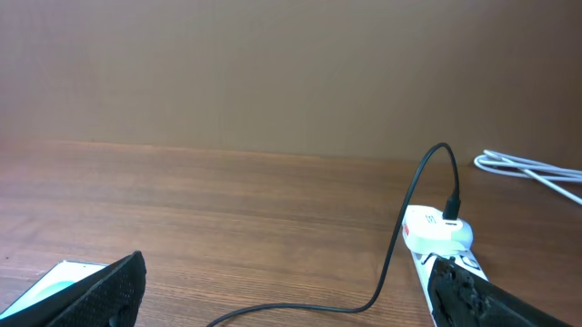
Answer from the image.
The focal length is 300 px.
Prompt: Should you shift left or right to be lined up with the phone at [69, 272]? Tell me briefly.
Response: To grasp the phone at [69, 272], the jaws have to slide left.

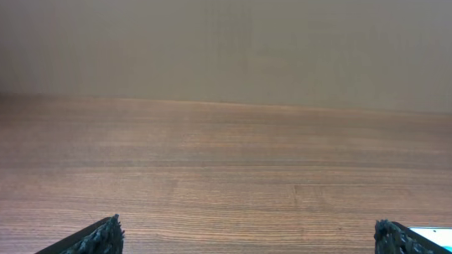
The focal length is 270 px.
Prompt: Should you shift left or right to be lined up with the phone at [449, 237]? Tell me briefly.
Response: To grasp the phone at [449, 237], the jaws have to slide right.

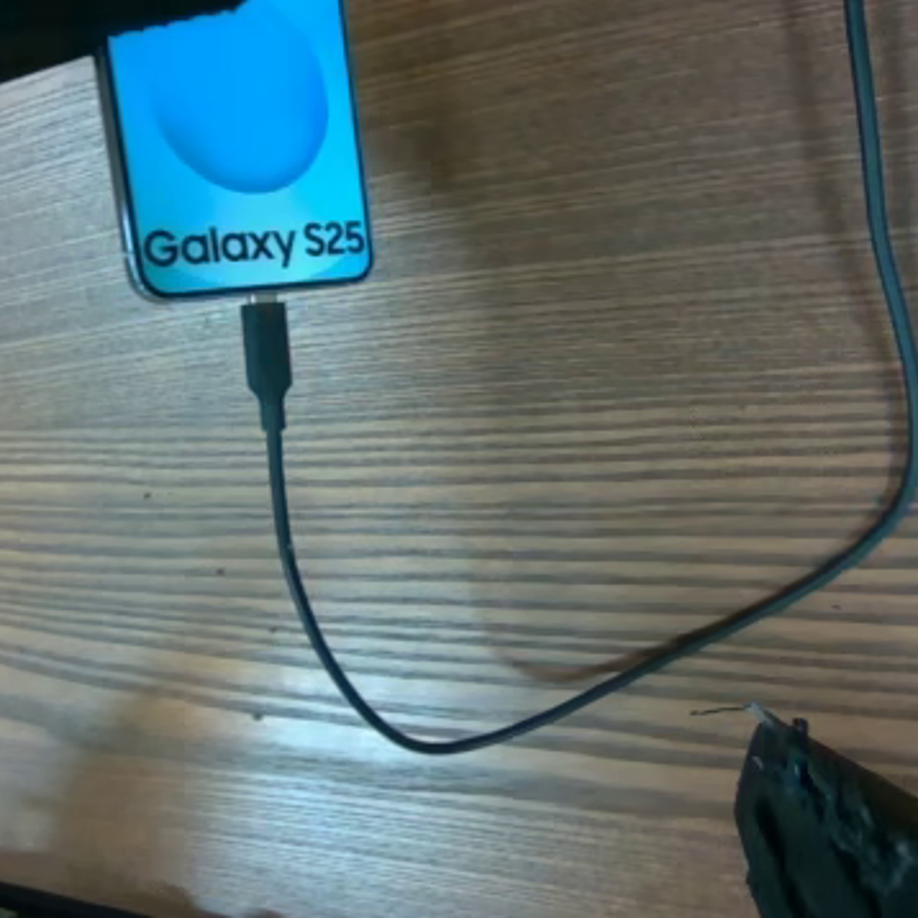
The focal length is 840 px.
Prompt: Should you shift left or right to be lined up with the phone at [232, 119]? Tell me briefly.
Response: To grasp the phone at [232, 119], the jaws have to slide left.

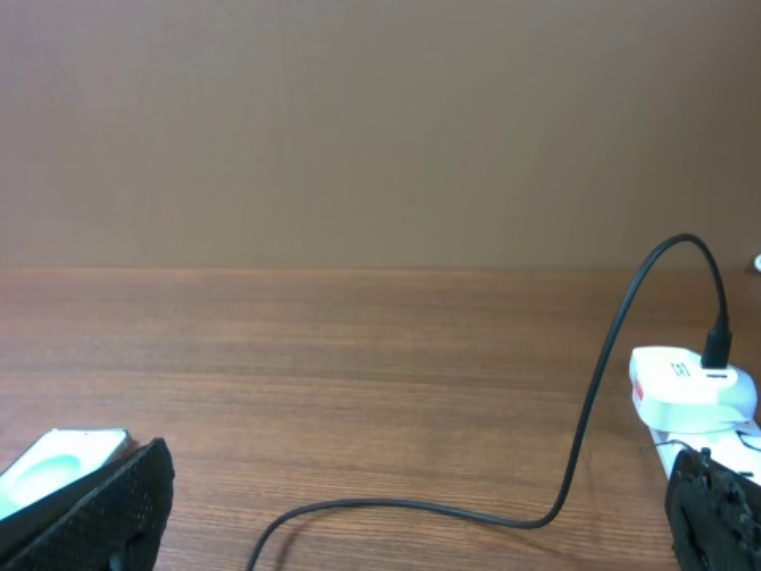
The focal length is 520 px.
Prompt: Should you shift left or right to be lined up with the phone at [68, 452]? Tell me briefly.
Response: To grasp the phone at [68, 452], the jaws have to slide left.

